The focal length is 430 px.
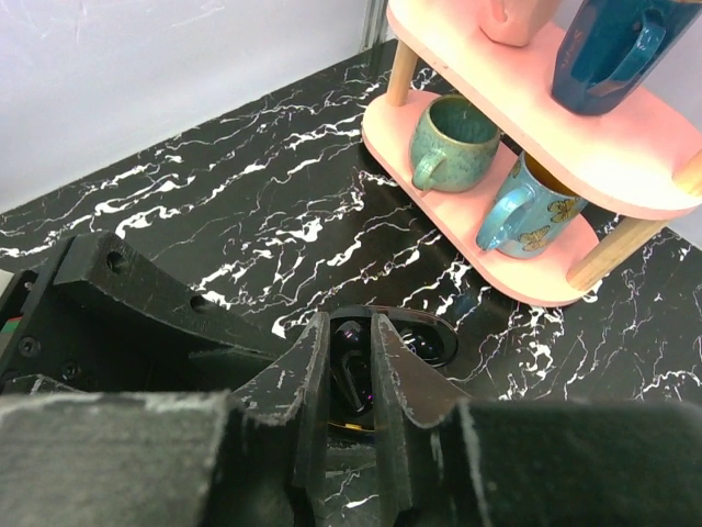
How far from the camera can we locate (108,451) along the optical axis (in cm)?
3.1

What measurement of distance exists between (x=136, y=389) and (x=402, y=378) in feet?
0.355

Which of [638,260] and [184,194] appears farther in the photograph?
[638,260]

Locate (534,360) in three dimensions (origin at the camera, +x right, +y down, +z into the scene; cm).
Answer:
(19.9, 10.3, 47.5)

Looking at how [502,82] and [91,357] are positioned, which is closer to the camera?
[91,357]

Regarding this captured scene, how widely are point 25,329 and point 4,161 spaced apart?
20.26 inches

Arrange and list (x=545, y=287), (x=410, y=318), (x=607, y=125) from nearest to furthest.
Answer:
(x=410, y=318)
(x=607, y=125)
(x=545, y=287)

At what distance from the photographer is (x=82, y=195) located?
50.9 cm

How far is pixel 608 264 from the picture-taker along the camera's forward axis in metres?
0.451

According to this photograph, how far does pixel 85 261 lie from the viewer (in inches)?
4.98

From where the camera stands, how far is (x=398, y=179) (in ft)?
1.861

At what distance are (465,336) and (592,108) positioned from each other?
0.844ft

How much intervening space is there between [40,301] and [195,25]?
0.544 meters

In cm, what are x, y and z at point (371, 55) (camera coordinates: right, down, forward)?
(2.8, -36.9, 74.3)

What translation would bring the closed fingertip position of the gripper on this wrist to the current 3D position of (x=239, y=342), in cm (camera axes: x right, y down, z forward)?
(-4.0, 0.8, 0.7)

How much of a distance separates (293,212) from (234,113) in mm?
199

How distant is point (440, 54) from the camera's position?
1.394ft

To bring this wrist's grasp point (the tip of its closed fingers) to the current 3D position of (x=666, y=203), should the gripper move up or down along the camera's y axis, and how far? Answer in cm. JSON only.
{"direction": "up", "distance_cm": 7.3}

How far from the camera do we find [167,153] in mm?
563

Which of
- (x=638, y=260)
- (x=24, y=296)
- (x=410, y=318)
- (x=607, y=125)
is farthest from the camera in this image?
(x=638, y=260)

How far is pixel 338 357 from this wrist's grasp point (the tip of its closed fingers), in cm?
1.5

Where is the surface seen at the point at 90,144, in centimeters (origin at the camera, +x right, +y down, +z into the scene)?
(-33.8, -15.8, 54.2)

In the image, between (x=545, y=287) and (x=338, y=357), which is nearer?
(x=338, y=357)

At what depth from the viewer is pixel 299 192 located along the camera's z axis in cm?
55.7

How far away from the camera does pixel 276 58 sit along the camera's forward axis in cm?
66.9

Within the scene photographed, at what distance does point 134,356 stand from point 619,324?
21.29 inches

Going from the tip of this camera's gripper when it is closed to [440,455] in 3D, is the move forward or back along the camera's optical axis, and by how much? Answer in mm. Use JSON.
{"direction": "back", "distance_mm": 102}
